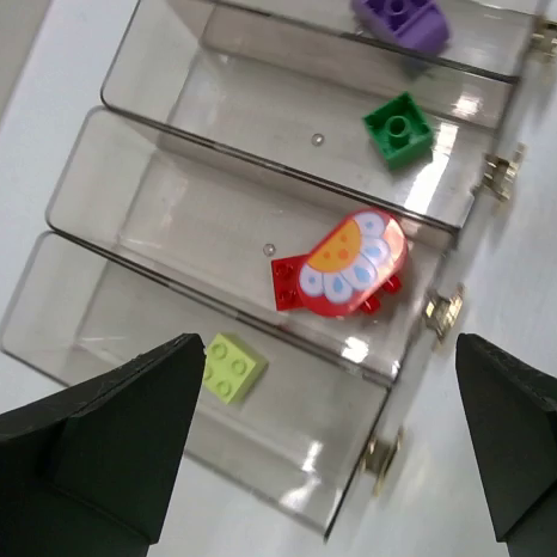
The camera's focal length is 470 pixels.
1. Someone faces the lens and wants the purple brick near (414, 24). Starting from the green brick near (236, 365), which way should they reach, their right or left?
left
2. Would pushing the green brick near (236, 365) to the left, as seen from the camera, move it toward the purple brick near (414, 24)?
no
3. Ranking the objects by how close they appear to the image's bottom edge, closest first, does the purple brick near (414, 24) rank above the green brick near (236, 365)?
no
